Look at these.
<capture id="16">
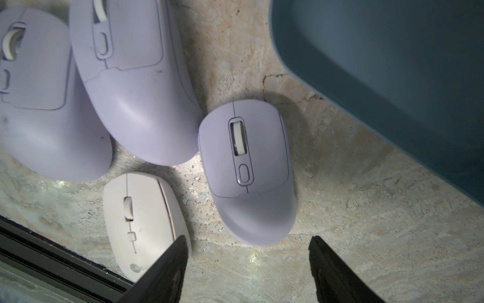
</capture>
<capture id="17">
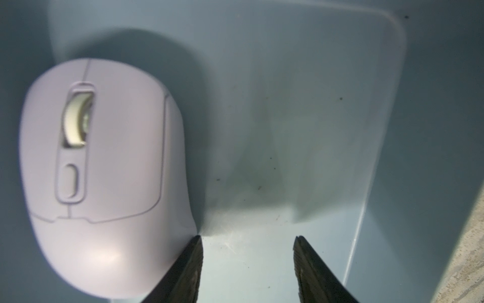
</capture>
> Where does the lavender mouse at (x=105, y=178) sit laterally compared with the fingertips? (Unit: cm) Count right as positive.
-5.0
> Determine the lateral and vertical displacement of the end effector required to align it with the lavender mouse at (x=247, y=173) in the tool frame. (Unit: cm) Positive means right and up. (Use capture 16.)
(+0.0, +2.9)
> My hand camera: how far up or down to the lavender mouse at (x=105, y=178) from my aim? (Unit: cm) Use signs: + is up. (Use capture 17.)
+5.3
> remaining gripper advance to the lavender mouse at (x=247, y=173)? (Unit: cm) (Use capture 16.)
2.5
